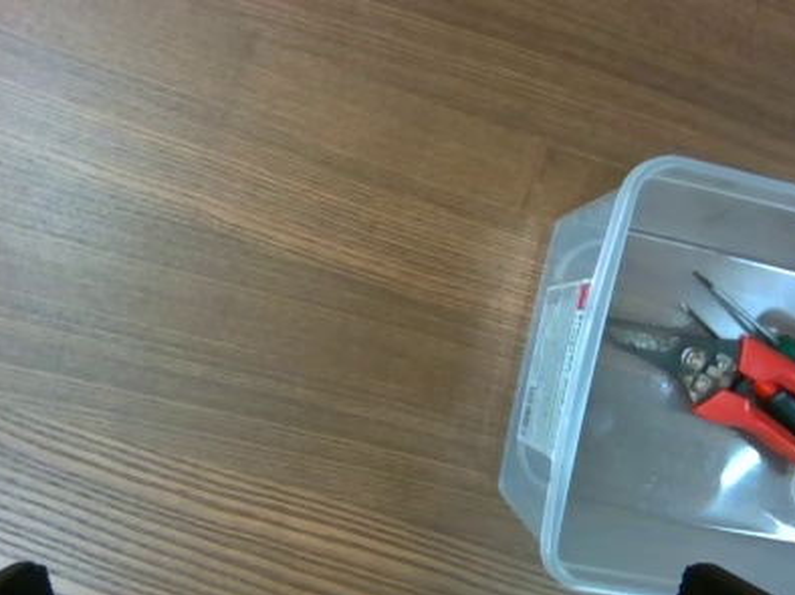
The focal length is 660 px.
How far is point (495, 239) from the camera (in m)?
0.36
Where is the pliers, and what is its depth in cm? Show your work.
Pixel: (725, 370)
Edges: (723, 422), (768, 346)
Size in pixels = √((768 − 723)² + (422 − 346)²) = 88 px
Actual size ≈ 4.8 cm
Distance = focal length × actual size ÷ size in pixels = 660 × 4.8 ÷ 88 = 36.0 cm
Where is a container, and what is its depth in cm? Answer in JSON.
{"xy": [644, 493], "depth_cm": 38.0}
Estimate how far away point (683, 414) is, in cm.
37.9
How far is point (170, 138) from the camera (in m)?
0.33
